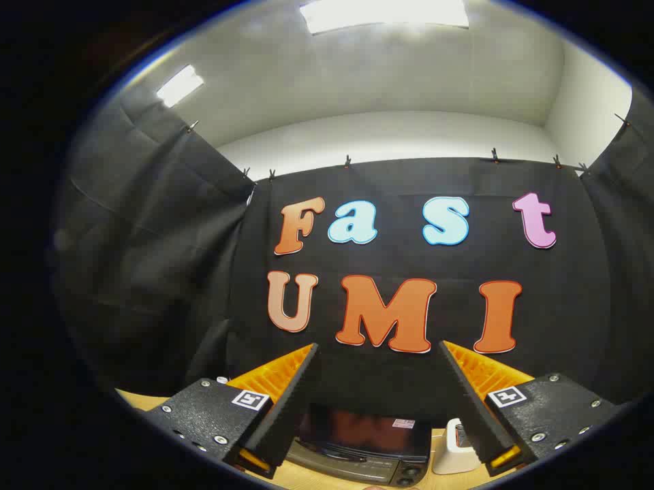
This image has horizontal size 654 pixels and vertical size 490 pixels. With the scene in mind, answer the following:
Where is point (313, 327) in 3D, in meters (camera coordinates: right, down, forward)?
(-0.065, 0.350, 0.790)

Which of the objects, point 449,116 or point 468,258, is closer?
point 468,258

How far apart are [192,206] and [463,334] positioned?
127.9 centimetres

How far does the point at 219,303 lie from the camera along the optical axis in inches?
39.14

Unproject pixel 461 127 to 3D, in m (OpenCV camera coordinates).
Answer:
(1.259, -1.416, 1.654)

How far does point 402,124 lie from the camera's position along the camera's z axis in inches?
75.38

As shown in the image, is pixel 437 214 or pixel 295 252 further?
pixel 295 252

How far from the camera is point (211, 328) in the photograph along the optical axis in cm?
92.8

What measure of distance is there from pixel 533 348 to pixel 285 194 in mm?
1360

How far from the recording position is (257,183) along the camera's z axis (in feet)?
4.509

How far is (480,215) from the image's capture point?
671 millimetres

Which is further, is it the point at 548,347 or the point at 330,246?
the point at 330,246

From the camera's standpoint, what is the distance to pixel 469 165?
787 mm

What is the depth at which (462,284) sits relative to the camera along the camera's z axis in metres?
0.609

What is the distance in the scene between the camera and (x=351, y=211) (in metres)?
0.936

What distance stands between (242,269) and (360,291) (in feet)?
2.113

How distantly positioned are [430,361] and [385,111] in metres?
2.706
